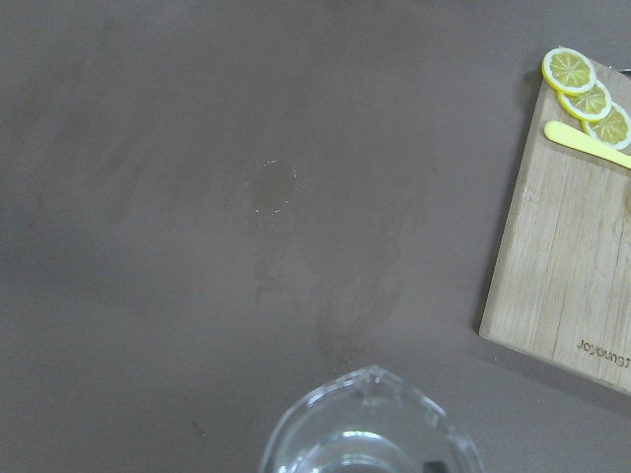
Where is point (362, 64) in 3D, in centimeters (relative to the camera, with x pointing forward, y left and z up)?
(46.3, -4.6, 17.3)

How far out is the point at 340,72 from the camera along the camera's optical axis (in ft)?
1.498

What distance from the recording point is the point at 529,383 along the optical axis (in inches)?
16.05

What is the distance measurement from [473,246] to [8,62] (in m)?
0.455

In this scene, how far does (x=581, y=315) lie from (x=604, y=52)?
31.5 cm

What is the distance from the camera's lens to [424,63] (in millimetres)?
476

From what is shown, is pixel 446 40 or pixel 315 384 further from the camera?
pixel 446 40

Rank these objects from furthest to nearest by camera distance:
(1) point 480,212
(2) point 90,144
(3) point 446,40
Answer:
(3) point 446,40, (1) point 480,212, (2) point 90,144

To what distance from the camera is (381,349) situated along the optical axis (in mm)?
394

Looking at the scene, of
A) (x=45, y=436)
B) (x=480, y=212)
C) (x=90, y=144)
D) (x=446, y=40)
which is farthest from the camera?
(x=446, y=40)

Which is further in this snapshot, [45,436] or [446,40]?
[446,40]

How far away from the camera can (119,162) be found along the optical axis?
1.303ft

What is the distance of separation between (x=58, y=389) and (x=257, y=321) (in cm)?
15.8

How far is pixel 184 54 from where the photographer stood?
1.421 feet

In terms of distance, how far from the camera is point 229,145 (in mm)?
418

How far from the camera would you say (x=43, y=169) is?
1.262ft

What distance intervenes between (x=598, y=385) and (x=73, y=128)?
0.526 metres

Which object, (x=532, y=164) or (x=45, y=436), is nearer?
(x=45, y=436)

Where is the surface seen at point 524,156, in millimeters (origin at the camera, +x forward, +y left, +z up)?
(458, -208, 79)

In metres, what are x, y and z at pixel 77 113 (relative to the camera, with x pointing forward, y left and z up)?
(0.402, 0.211, 0.107)

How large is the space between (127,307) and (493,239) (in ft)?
1.096

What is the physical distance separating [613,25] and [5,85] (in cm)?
64.7

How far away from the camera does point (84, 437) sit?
341 mm
